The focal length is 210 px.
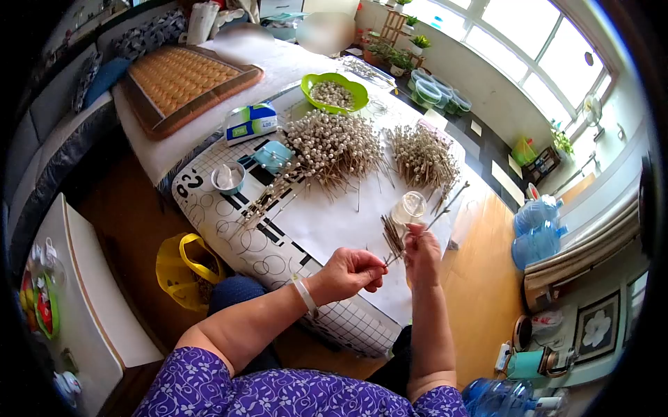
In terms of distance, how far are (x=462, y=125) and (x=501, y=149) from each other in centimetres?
64.0

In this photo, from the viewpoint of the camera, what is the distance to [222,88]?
0.587m

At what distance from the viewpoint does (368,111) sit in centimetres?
71.7

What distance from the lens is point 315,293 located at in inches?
11.18

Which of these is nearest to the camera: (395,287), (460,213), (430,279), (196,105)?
(430,279)

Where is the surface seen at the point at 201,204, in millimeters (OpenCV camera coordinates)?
(-303, -3, 439)

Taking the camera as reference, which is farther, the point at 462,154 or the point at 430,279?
the point at 462,154

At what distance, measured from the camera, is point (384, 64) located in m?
1.884

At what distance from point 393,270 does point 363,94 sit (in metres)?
0.584

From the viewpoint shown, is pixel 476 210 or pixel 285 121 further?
pixel 476 210

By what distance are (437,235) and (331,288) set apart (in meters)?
0.390

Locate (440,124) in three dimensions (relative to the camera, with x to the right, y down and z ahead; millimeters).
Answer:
(990, -728, 1637)

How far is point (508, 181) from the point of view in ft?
5.001

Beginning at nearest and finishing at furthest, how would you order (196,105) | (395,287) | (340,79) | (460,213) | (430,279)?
(430,279)
(395,287)
(196,105)
(340,79)
(460,213)

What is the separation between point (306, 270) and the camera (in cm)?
41.9

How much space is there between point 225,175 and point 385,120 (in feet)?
1.875

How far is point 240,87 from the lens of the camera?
62.0 cm

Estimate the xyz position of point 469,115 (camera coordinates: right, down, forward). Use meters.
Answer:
(1.639, -1.059, 1.942)

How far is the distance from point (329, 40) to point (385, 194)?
5.956 feet

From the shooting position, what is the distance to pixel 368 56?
5.789 feet

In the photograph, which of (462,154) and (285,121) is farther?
(462,154)

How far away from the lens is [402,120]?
738mm

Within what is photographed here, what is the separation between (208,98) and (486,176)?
2002 millimetres
